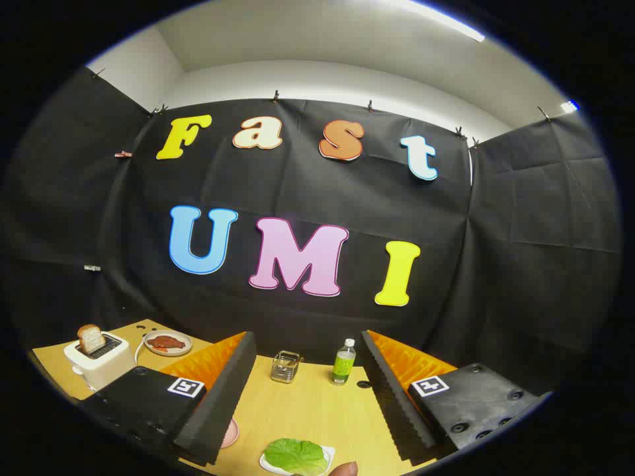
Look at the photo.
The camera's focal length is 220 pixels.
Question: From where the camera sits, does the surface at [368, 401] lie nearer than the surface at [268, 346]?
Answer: Yes

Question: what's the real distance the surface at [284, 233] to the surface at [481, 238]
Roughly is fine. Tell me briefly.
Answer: 849 millimeters

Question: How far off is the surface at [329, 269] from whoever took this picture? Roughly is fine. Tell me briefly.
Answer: Approximately 792 millimeters.

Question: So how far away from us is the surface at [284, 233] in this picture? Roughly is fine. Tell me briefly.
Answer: Somewhere near 795 millimeters.

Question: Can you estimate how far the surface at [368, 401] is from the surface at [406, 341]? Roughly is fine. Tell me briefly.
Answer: Estimated: 414 millimeters.

